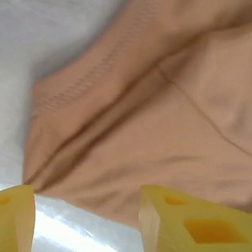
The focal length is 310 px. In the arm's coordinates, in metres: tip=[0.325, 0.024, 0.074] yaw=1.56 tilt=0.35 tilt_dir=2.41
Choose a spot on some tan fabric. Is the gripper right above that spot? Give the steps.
Tan fabric: pixel (215, 92)
Where the gripper would land: (58, 136)
Offset right in the picture ≈ 0.083 m
Offset up in the picture ≈ 0.017 m
Picture right, in the arm's axes = (cos(yaw), sin(yaw)) = (cos(1.56), sin(1.56)) = (0.011, 1.000)
Picture up, in the arm's axes = (-sin(yaw), cos(yaw)) = (-1.000, 0.011)
Move = offset right × picture right + offset up × picture up = 0.083 × (0.011, 1.000) + 0.017 × (-1.000, 0.011) = (-0.016, 0.083) m
Goal = tip + move = (0.325, 0.024) + (-0.016, 0.083) = (0.309, 0.107) m
Length of the move = √((-0.016)² + 0.083²) = 0.085 m
Lined up (within 0.02 m)? 0.085 ≥ 0.02, so no
